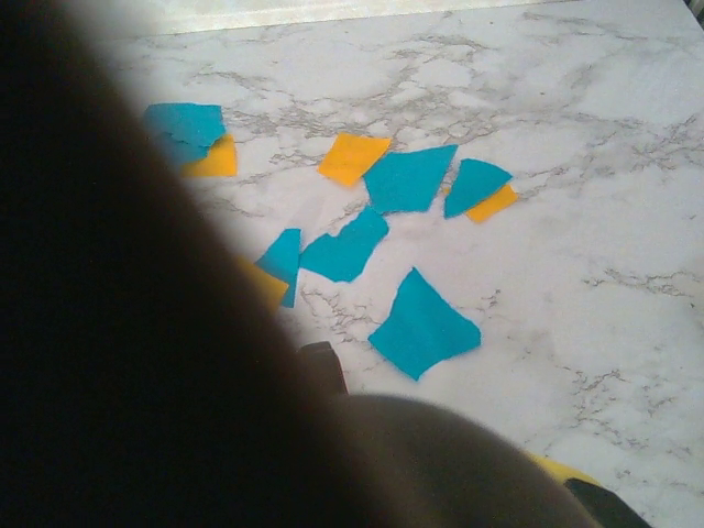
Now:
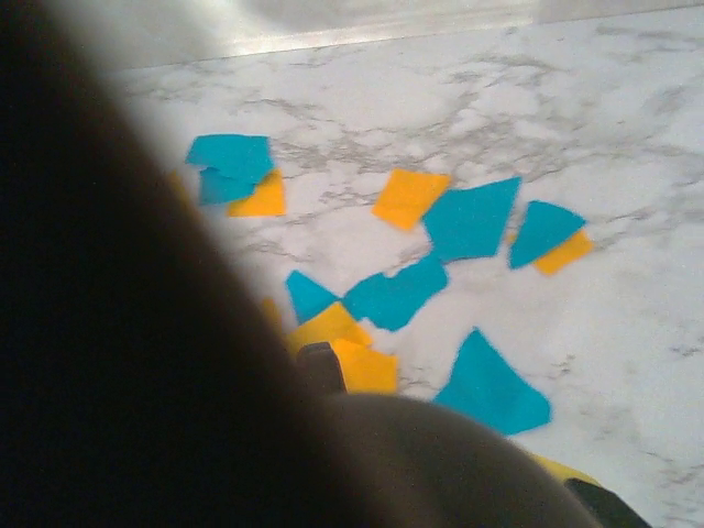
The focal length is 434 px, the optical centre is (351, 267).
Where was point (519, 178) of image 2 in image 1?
[453, 142]
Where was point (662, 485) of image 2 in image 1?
[573, 392]
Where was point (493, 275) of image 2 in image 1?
[429, 224]
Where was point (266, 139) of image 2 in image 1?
[218, 107]
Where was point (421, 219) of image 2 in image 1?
[364, 177]
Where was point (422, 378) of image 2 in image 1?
[365, 315]
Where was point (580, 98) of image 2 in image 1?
[507, 73]
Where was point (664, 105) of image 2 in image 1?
[579, 79]
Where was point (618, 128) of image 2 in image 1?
[540, 98]
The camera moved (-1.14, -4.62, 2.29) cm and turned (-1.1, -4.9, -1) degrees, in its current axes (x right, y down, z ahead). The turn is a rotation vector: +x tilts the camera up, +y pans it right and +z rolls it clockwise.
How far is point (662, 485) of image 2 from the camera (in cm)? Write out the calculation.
Match in image 1: (573, 392)
Lens distortion: small
Corrected for the turn = (573, 392) rotated by (1.1, 4.9, 1) degrees = (618, 393)
Parallax in y = 393 - 485 = -92 px
Pixels from centre = 393 - 267 = 126 px
Depth = (focal length * move down - pixels from centre * move ahead) / parallax = (434 * (-4.62) - 126 * 2.29) / (-92) = (-2005.08 - 288.54) / (-92) = -2293.62 / (-92) = 24.9 cm
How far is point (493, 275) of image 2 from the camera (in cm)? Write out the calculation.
Match in image 1: (429, 224)
Lens distortion: small
Corrected for the turn = (429, 224) rotated by (1.1, 4.9, 1) degrees = (469, 216)
Parallax in y = 216 - 275 = -59 px
Pixels from centre = 216 - 267 = -51 px
Depth = (focal length * move down - pixels from centre * move ahead) / parallax = (434 * (-4.62) - (-51) * 2.29) / (-59) = (-2005.08 - (-116.79)) / (-59) = -1888.29 / (-59) = 32.0 cm
